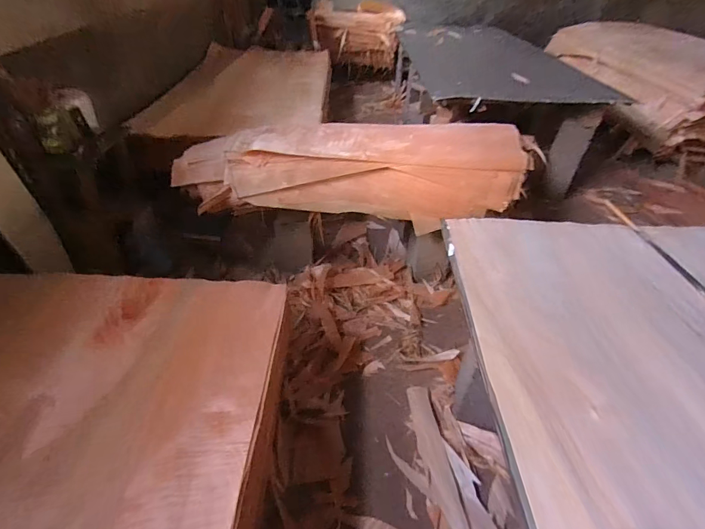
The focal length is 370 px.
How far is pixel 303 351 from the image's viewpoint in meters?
1.772

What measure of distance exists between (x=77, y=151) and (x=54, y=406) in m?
1.639

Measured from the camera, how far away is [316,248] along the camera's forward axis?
2073mm

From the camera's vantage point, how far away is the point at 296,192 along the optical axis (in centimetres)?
182.3

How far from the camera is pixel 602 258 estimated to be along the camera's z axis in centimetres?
108.5

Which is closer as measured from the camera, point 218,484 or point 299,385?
point 218,484

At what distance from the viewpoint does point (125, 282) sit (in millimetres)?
1438

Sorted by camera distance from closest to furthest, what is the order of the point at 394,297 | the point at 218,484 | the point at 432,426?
the point at 218,484
the point at 432,426
the point at 394,297

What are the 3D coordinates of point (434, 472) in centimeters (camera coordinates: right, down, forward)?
(30.7, 78.0, 139.7)

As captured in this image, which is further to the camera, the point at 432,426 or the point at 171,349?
the point at 432,426

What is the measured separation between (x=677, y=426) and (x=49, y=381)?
1603 mm

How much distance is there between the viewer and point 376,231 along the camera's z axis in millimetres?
2603

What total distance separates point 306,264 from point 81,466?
1.346 meters

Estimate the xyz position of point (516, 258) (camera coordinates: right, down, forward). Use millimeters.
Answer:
(474, -17, 1078)

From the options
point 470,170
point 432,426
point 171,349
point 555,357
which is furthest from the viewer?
point 470,170

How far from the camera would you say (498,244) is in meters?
1.135

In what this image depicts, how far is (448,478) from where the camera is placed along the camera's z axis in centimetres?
137.1

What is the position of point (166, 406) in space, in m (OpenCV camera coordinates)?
(-0.542, 0.412, 1.083)

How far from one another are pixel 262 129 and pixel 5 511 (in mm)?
1704

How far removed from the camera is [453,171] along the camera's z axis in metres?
1.786

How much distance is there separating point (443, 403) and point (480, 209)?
93.3cm

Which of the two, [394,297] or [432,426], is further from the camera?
[394,297]

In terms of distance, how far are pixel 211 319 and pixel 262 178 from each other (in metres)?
0.739
